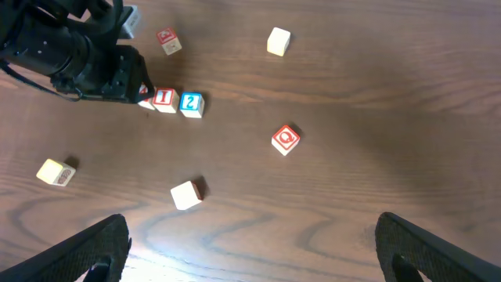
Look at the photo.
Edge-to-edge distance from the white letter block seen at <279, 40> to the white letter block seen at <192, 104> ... 14.3 centimeters
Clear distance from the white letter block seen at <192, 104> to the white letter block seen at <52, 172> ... 19.2 centimeters
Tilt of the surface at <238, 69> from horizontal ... 0 deg
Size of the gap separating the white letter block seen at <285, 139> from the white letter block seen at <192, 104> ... 11.9 centimeters
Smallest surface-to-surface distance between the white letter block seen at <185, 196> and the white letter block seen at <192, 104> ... 10.6 centimeters
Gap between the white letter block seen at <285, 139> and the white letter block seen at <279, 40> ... 13.9 centimeters
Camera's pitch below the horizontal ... 73 deg
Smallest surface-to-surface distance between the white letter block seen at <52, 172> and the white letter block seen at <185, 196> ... 17.2 centimeters
